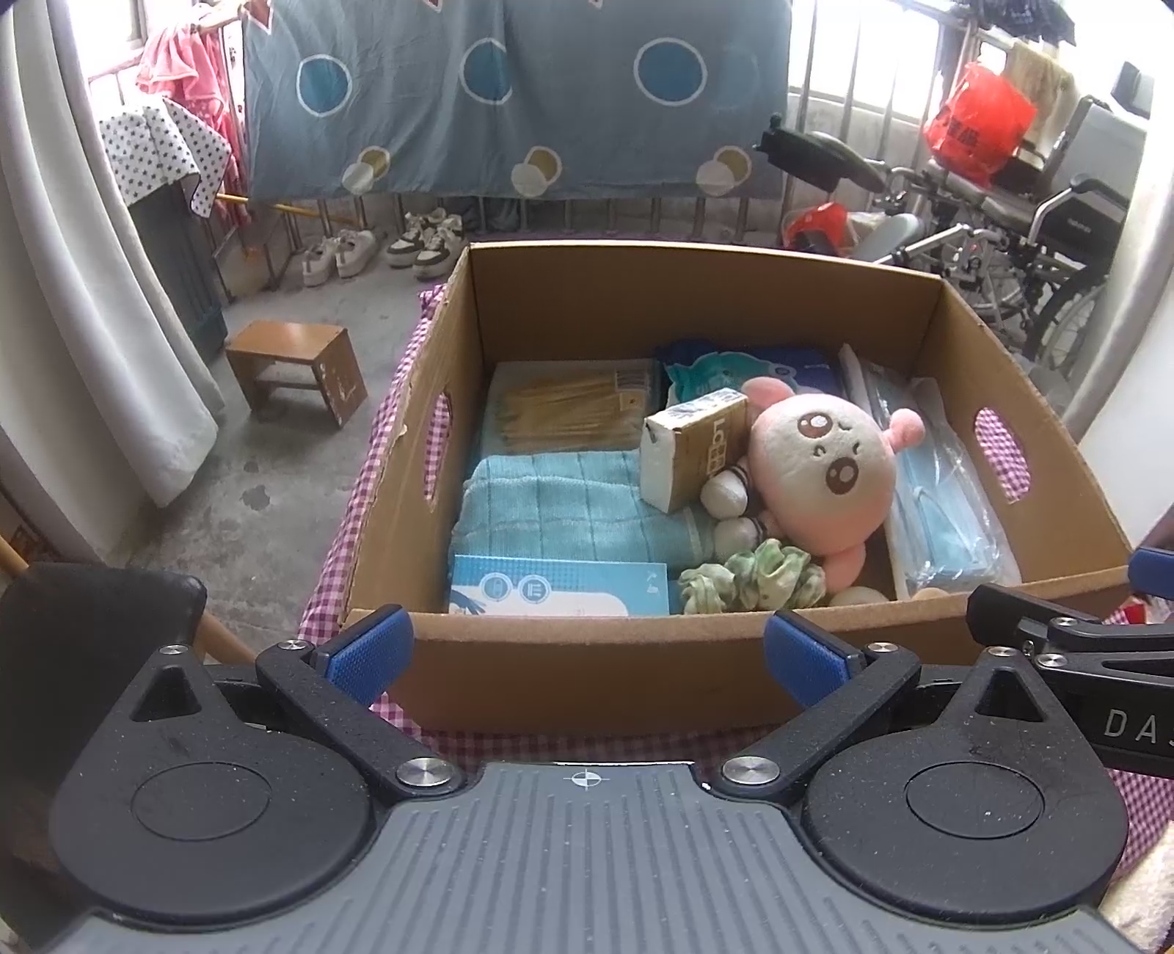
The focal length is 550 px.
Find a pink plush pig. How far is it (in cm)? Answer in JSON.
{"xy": [830, 470], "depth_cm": 26.8}
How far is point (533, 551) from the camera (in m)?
0.280
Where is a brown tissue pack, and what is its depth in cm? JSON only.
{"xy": [690, 456], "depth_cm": 28.1}
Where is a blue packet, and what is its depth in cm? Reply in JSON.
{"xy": [558, 588], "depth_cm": 25.9}
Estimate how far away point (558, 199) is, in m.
1.553
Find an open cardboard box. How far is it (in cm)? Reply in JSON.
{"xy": [588, 661], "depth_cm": 17.2}
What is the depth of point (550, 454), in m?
0.317
